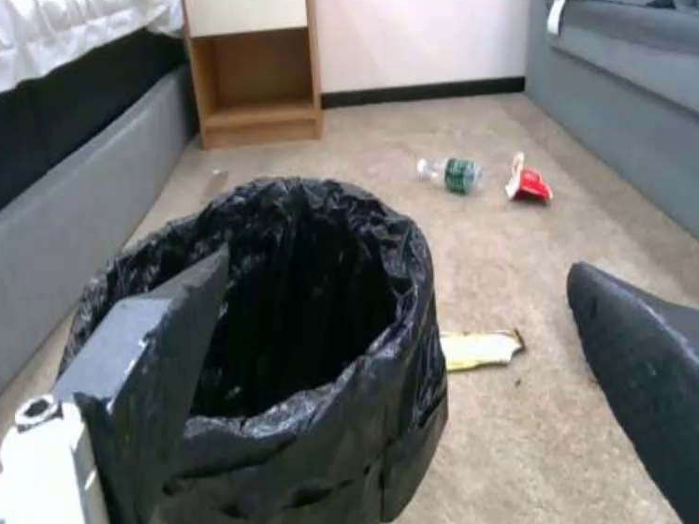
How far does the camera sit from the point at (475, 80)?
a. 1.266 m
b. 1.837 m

b

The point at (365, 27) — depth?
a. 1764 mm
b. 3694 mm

a

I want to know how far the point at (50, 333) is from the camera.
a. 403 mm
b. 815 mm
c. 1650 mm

b

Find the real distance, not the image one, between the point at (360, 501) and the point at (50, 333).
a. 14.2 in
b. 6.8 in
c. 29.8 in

c

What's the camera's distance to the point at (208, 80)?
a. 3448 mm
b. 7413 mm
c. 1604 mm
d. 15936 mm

c

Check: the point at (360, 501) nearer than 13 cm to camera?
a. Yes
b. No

b

